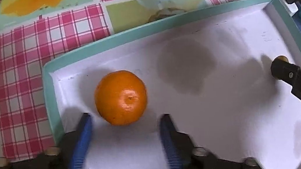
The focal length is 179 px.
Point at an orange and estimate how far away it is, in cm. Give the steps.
Pixel: (121, 97)
Edge pixels: (117, 71), (124, 125)
Size in the image = sqrt((124 - 117)^2 + (125 - 71)^2) = 54 px
True size ≈ 3.6 cm
Distance from the camera = focal length * true size / size in the image = 179 * 3.6 / 54 = 11.9 cm
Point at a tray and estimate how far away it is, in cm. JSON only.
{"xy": [208, 23], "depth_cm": 16.5}
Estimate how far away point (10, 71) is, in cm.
14.5
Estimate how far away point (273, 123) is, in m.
0.135
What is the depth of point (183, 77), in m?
0.149
